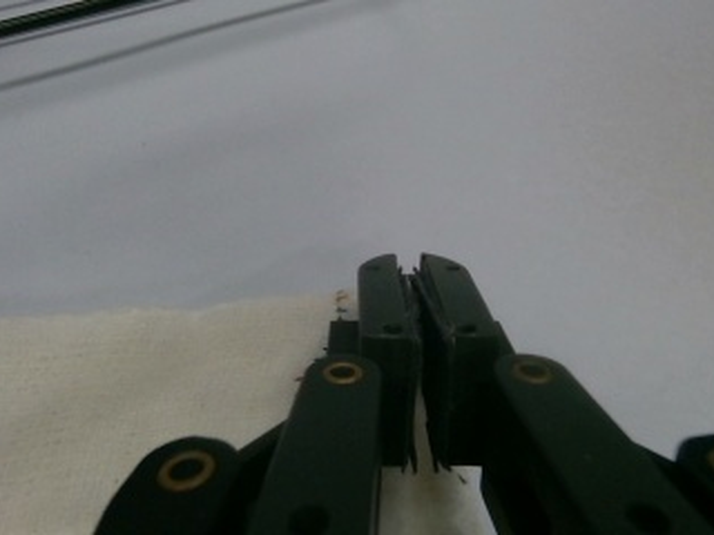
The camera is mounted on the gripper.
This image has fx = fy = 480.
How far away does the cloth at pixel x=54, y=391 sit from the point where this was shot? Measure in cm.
9.5
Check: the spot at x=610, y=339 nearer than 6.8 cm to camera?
no
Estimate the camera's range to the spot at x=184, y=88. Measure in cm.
16.7
